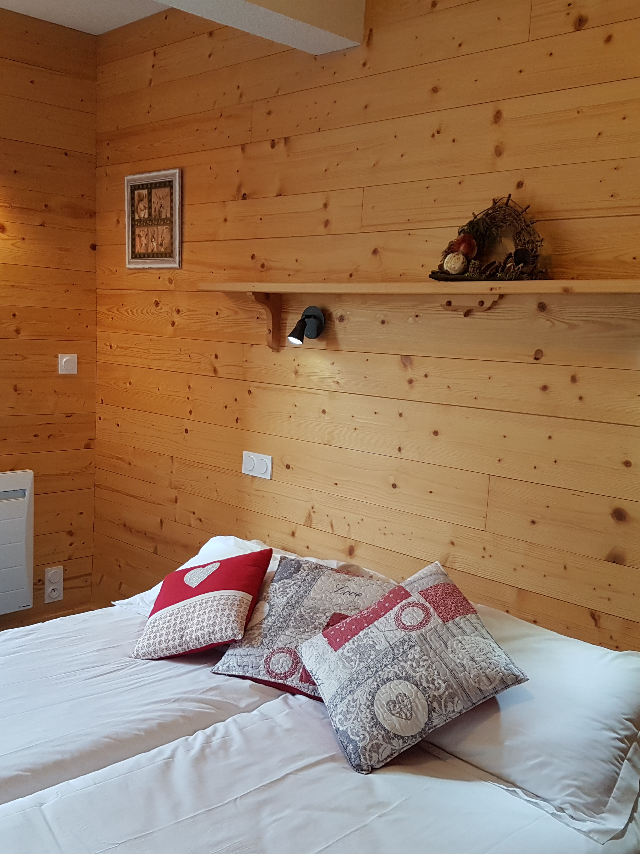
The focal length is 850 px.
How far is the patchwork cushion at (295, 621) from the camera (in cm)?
213.2
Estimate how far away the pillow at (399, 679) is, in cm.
187.4
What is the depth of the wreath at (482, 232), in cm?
226.6
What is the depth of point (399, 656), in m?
1.812
